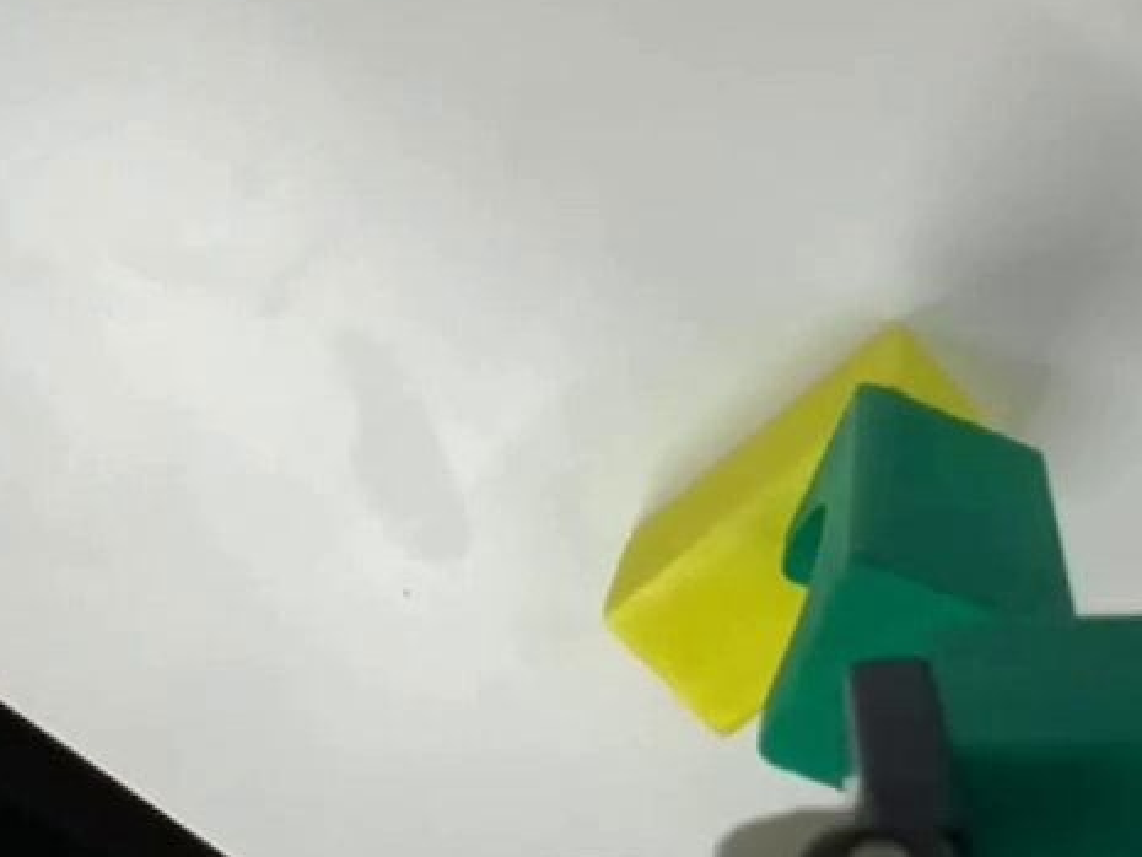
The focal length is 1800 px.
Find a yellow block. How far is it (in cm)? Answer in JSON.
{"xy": [696, 602], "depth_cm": 27.1}
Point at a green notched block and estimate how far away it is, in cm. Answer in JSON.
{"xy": [924, 536], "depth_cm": 21.5}
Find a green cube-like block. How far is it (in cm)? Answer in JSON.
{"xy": [1121, 737], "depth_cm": 15.0}
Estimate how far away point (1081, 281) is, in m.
0.278
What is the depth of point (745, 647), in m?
0.273
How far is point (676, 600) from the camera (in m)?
0.271
